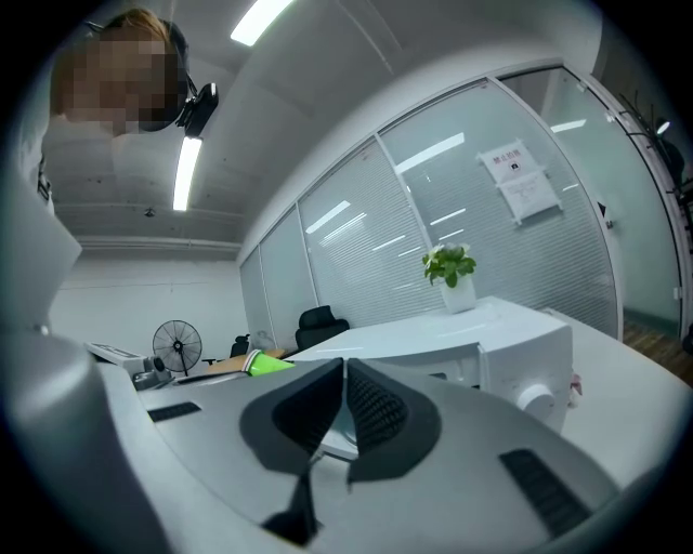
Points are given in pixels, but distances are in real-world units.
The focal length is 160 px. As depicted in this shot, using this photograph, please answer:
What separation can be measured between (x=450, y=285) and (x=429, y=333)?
0.330 ft

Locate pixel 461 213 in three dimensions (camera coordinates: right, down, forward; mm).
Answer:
(664, -375, 815)

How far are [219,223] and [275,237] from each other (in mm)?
2009

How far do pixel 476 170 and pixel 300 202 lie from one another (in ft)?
5.394

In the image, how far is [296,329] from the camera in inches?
69.38

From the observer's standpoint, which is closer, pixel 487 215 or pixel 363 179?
pixel 487 215

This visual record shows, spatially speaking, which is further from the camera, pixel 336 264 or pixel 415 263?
pixel 336 264

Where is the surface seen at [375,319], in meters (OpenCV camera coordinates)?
(0.190, 0.314, 1.166)

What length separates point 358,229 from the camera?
4.072 ft

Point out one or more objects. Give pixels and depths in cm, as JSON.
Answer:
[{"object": "cup", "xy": [262, 365], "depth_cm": 16.8}]

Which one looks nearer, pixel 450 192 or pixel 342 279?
pixel 450 192

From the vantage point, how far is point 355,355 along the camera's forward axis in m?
0.237

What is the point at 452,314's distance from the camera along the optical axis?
29.5 centimetres

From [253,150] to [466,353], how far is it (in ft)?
10.292

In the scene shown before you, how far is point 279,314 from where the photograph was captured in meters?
1.974

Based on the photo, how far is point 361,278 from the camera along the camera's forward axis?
1.234m

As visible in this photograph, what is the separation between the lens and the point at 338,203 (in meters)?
1.367

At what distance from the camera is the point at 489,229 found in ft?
2.385
